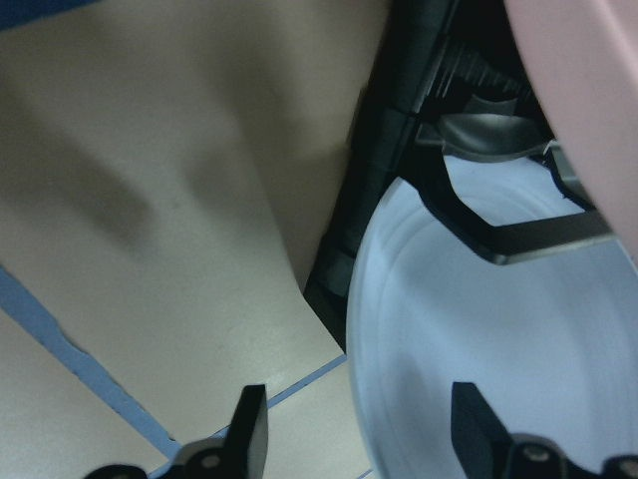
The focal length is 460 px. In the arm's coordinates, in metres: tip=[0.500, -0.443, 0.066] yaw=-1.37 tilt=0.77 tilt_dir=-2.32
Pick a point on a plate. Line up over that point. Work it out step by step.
Plate: pixel (539, 331)
Where the gripper would land: (357, 407)
Gap right in the picture ≈ 0.110 m
Gap up in the picture ≈ -0.036 m (measured in the arm's xy plane; from this camera angle, the point appears above the landing spot)
Picture right, in the arm's axes = (cos(yaw), sin(yaw)) = (cos(-1.37), sin(-1.37)) = (0.199, -0.980)
Picture up, in the arm's axes = (-sin(yaw), cos(yaw)) = (0.980, 0.199)
Move = gap right * picture right + gap up * picture up = 0.110 * (0.199, -0.980) + (-0.036) * (0.980, 0.199) = (-0.013, -0.115) m
Goal = tip + move = (0.500, -0.443) + (-0.013, -0.115) = (0.487, -0.558) m
Distance to move = sqrt((-0.013)^2 + (-0.115)^2) = 0.116 m
Already lined up (within 0.02 m)? 0.116 >= 0.02, so no
